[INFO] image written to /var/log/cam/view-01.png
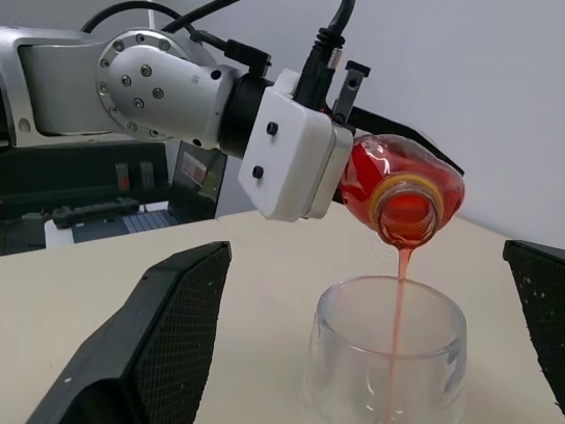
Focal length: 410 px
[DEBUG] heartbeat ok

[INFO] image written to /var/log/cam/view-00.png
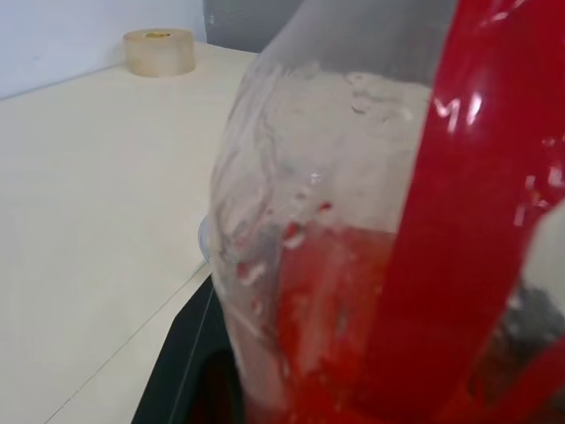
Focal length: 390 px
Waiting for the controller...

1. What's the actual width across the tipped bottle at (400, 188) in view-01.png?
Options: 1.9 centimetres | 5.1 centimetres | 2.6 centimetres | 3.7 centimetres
5.1 centimetres
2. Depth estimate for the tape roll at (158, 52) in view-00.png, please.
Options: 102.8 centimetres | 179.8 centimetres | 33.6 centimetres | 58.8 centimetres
58.8 centimetres
